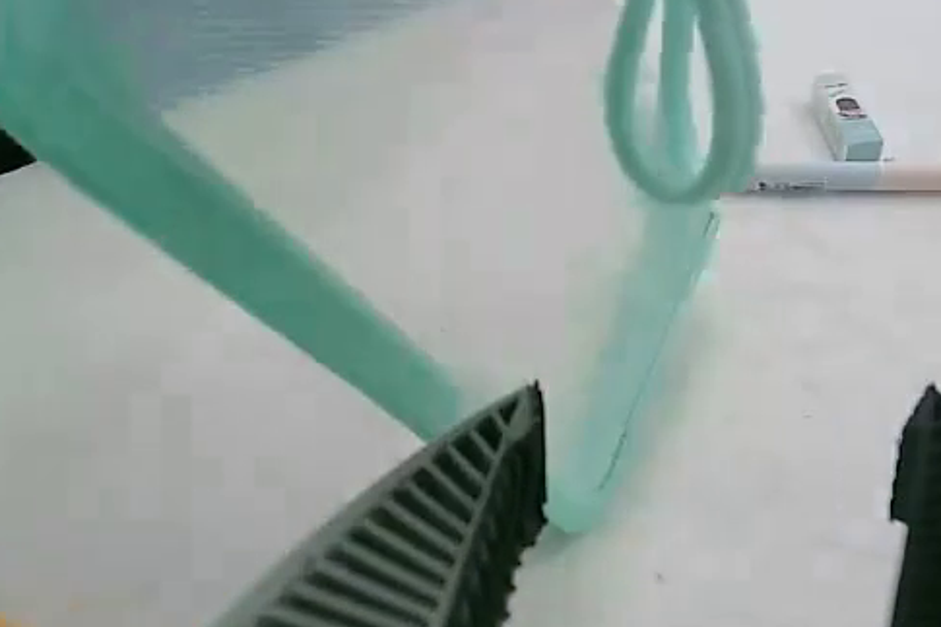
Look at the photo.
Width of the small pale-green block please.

0.9 inches

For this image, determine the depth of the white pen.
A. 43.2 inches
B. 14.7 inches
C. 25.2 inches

B.

